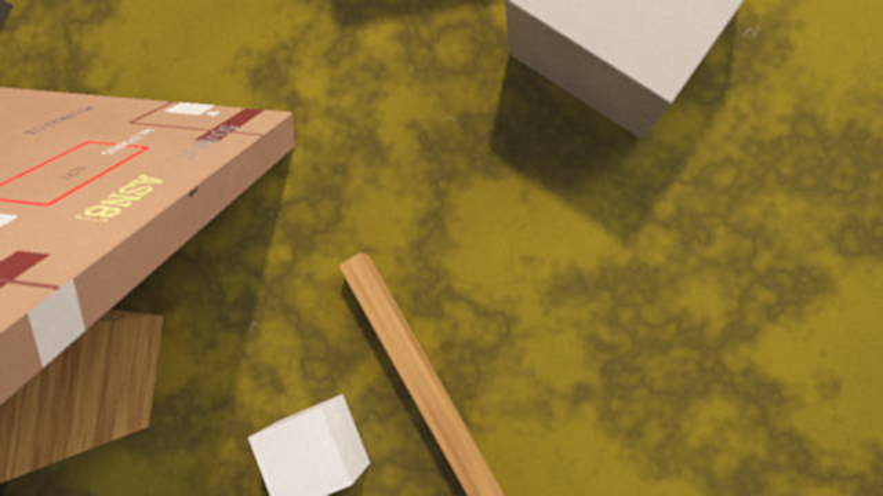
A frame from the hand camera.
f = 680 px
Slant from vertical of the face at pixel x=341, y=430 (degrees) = 0
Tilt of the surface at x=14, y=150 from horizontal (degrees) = 61
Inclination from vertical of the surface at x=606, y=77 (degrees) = 0
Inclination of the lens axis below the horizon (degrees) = 82
